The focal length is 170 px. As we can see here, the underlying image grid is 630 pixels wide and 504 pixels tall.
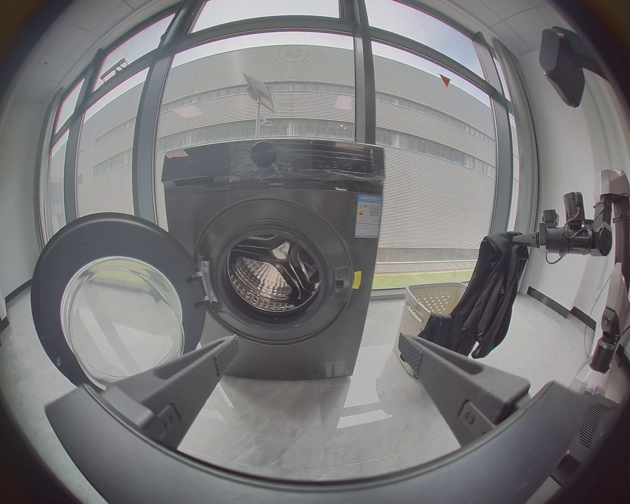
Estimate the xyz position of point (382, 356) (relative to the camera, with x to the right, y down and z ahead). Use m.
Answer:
(0.337, 0.515, 0.722)

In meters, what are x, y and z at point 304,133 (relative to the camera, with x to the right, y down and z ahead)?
(-0.055, -0.704, 0.883)

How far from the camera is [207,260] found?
0.428 m

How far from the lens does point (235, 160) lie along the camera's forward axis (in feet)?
1.139

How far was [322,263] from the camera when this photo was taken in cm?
45.1

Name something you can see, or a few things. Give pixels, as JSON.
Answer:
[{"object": "drum", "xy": [272, 273]}, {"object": "open door", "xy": [112, 302]}]

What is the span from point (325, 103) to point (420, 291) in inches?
46.27

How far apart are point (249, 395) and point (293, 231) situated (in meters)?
0.650

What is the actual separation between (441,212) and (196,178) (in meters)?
1.476

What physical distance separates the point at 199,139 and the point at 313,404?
1527 millimetres

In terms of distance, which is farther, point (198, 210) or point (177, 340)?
point (198, 210)

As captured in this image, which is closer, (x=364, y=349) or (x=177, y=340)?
(x=177, y=340)

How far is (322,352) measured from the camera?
545mm

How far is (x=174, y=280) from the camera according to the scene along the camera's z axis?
338mm

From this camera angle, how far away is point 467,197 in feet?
3.522

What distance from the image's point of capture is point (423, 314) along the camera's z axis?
0.540 meters

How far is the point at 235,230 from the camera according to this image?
40.9 centimetres

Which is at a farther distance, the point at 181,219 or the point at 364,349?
the point at 364,349
